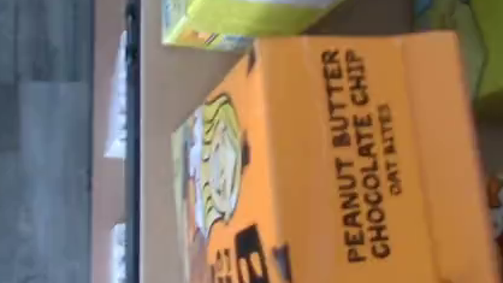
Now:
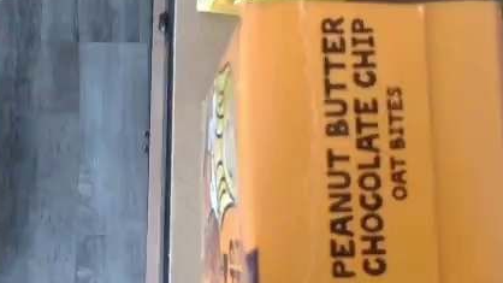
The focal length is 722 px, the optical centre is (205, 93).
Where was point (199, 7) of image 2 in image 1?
[164, 41]
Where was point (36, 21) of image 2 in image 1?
out of view
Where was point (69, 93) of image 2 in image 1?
[9, 132]
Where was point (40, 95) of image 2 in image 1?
out of view
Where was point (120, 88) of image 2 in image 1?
[61, 127]
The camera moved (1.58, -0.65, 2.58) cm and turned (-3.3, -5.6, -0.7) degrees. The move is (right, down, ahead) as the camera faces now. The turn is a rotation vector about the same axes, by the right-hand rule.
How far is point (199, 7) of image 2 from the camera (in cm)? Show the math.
In image 1: (164, 41)
Lens distortion: small
With the camera's turn undone = (164, 41) rotated by (3.3, 5.6, 0.7) degrees = (236, -1)
Parallax in x = 236 − 199 = 37 px
Pixels from centre = 236 − 205 = 31 px
Depth = (focal length × move right − pixels from centre × move ahead) / parallax = (722 × 1.58 − 31 × 2.58) / 37 = (1140.76 − 79.98) / 37 = 1060.78 / 37 = 28.7 cm
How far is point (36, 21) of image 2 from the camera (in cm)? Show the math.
In image 1: out of view, so can't triangulate
Depth by eye ≈ 100.4 cm
